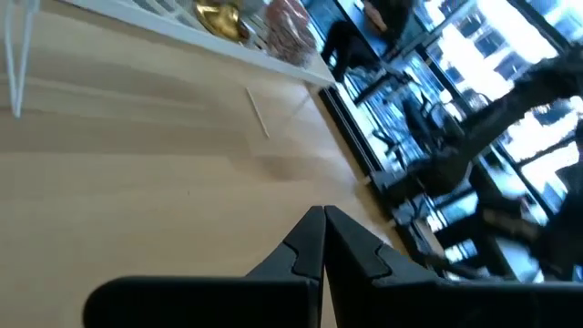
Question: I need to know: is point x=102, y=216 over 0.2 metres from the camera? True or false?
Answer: true

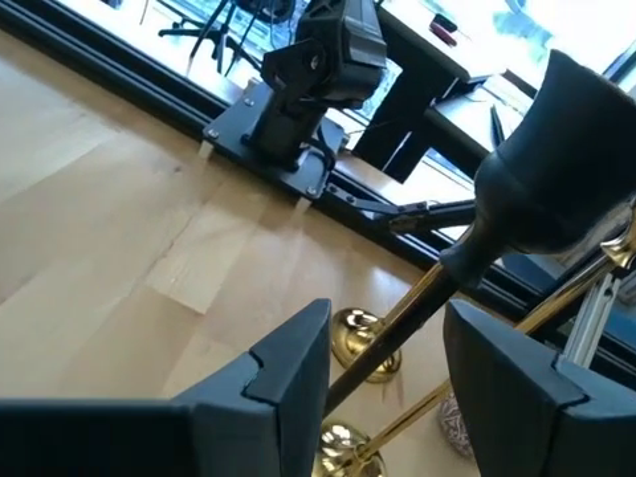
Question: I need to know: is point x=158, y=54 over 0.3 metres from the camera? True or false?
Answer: true

